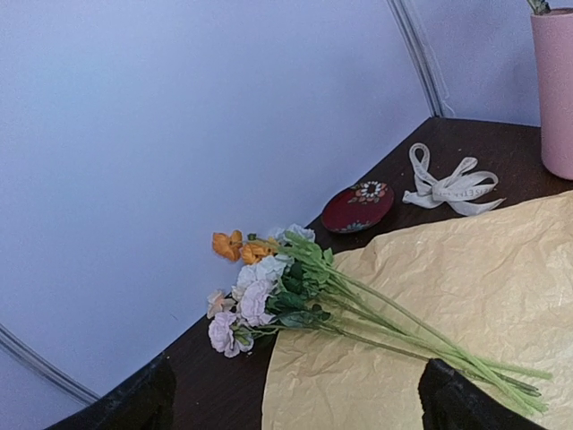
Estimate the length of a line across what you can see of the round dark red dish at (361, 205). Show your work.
Real size ≈ 15.5 cm
Opposite edges: (323, 223), (393, 191)
Apparent size = sqrt((393 - 323)^2 + (223 - 191)^2) = 77 px
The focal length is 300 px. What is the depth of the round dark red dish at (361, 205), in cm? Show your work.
Distance from the camera = focal length * real size / apparent size = 300 * 15.5 / 77 = 60.4 cm
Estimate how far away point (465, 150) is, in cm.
57.6
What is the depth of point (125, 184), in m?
0.47
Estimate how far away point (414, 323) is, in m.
0.35
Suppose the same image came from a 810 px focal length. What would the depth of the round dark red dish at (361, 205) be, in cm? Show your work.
Distance from the camera = focal length * real size / apparent size = 810 * 15.5 / 77 = 163.1 cm
